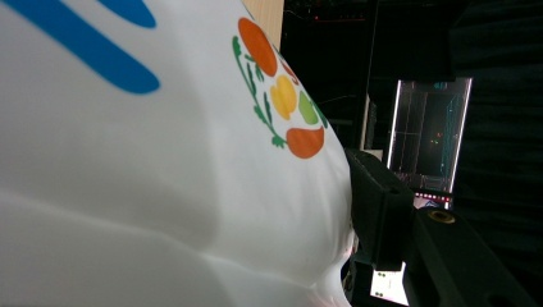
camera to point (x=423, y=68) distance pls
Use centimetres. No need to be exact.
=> 129 cm.
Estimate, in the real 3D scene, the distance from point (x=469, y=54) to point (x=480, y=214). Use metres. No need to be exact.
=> 0.86 m.
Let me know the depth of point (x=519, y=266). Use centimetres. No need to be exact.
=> 147 cm.
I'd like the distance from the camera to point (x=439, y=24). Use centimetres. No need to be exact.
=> 133 cm.
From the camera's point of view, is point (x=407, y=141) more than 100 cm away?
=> Yes.
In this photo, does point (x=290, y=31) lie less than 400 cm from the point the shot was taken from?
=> Yes.
